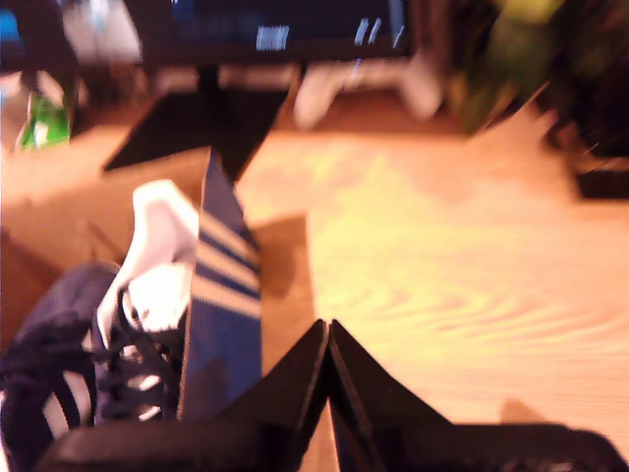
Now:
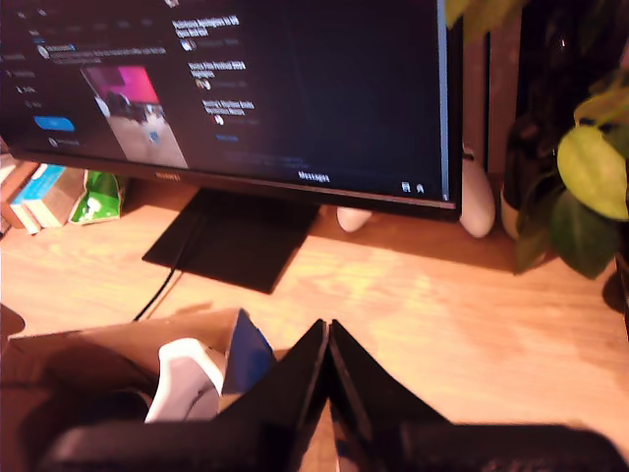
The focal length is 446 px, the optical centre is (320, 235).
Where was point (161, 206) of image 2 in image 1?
[113, 124]
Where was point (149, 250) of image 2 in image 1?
[107, 159]
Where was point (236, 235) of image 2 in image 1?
[195, 140]
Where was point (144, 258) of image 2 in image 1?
[103, 166]
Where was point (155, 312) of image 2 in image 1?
hidden
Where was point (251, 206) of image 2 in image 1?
[208, 114]
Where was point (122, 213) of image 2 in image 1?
[72, 134]
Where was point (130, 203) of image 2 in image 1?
[80, 125]
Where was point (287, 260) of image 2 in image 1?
[249, 154]
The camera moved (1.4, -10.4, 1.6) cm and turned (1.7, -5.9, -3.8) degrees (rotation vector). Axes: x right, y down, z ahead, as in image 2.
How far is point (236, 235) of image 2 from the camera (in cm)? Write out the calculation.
In image 1: (195, 140)
Lens distortion: small
With the camera's turn undone = (195, 140) rotated by (-1.7, 5.9, 3.8) degrees = (250, 149)
Disparity in y = 149 − 235 = -86 px
Pixels from centre = 149 − 235 = -86 px
Depth = (focal length × move down − pixels from centre × move ahead) / disparity = (446 × (-10.4) − (-86) × 1.6) / (-86) = (-4638.4 − (-137.6)) / (-86) = -4500.8 / (-86) = 52.3 cm
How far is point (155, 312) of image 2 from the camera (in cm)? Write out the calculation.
In image 1: hidden, so can't triangulate
Depth ≈ 47.9 cm
